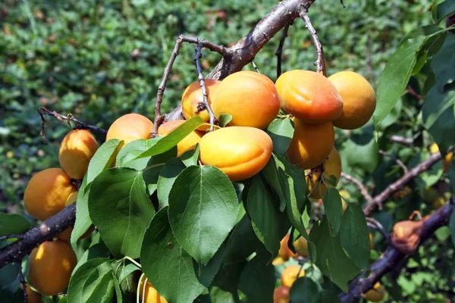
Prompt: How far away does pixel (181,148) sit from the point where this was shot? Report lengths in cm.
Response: 54.1

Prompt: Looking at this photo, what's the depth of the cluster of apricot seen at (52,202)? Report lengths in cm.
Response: 67.2

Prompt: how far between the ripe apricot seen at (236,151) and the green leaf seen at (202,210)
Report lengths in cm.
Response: 4.6

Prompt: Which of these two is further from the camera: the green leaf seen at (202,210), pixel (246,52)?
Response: pixel (246,52)

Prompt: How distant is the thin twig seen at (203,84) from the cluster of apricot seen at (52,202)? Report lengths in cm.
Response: 20.8

